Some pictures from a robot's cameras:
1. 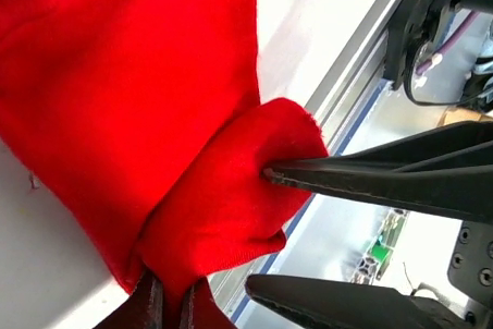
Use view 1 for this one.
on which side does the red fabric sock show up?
left
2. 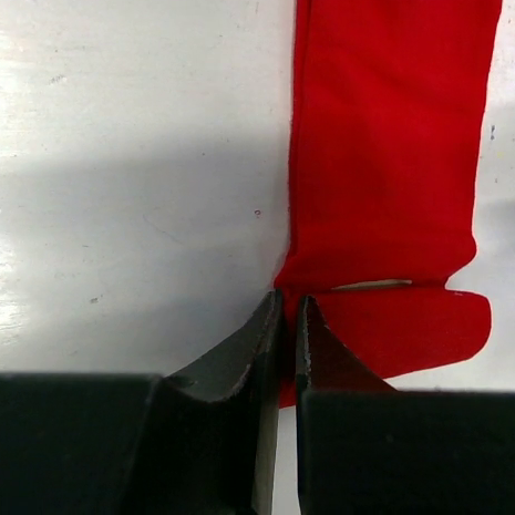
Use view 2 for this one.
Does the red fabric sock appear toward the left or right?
right
